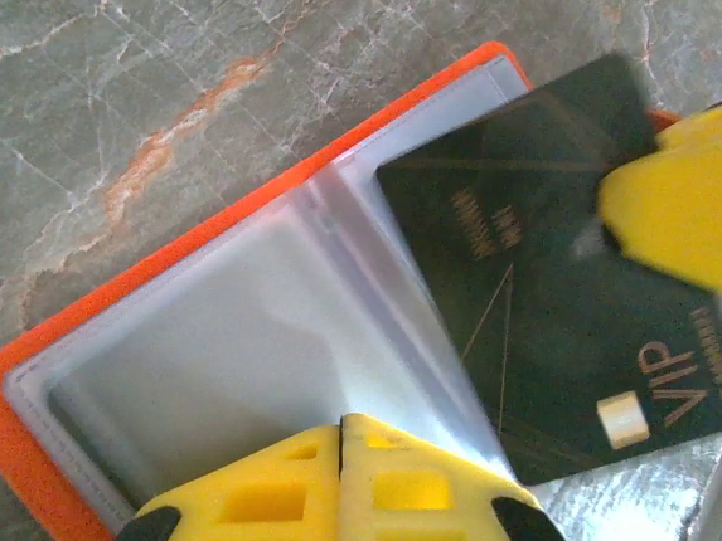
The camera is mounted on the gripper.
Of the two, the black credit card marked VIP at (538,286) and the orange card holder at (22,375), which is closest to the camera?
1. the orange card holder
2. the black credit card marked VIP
1

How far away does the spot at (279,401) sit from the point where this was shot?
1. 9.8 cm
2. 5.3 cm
1

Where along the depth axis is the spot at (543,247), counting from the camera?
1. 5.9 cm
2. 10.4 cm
2

